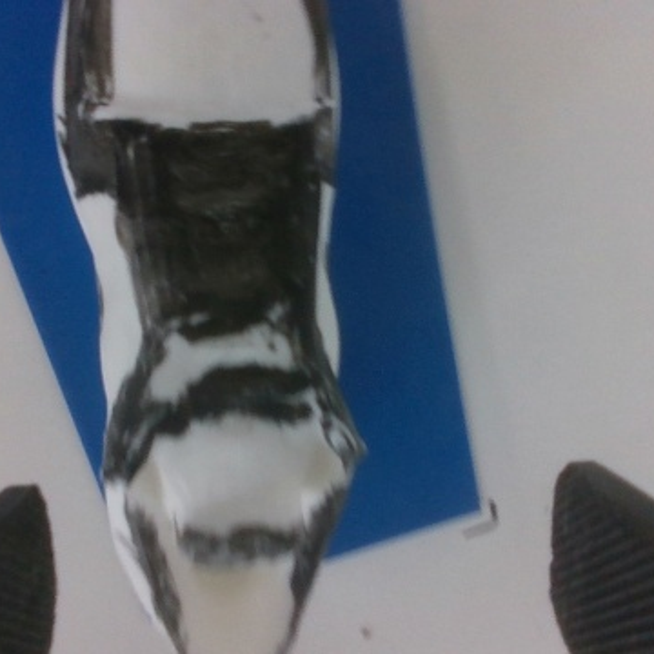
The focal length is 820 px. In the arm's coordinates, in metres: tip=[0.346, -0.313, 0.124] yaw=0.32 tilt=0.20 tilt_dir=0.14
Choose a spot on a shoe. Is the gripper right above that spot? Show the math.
Shoe: at (217, 346)
Spot straight below the gripper: (288, 447)
Error right in the picture ≈ -0.009 m
Error up in the picture ≈ 0.014 m
Picture right, in the arm's axes = (cos(yaw), sin(yaw)) = (cos(0.32), sin(0.32)) = (0.949, 0.315)
Picture up, in the arm's axes = (-sin(yaw), cos(yaw)) = (-0.315, 0.949)
Move = error right × picture right + error up × picture up = -0.009 × (0.949, 0.315) + 0.014 × (-0.315, 0.949) = (-0.013, 0.010) m
Target = tip + move = (0.346, -0.313) + (-0.013, 0.010) = (0.333, -0.303) m
Length of the move = √((-0.013)² + 0.010²) = 0.016 m
Lined up (within 0.02 m)? 0.016 < 0.02, so yes
